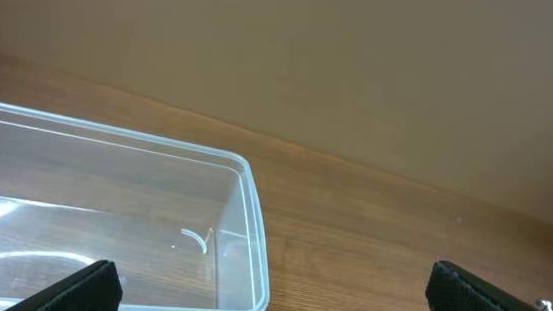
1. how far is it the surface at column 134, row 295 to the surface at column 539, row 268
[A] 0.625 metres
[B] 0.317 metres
A
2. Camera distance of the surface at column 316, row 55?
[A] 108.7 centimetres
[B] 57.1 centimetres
B
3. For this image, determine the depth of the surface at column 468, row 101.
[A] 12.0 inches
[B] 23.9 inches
B
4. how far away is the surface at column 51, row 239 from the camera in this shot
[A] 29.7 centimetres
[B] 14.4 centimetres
A
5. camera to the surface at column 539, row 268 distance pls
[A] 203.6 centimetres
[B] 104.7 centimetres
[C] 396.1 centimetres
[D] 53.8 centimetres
D
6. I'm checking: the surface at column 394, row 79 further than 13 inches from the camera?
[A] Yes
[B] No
A
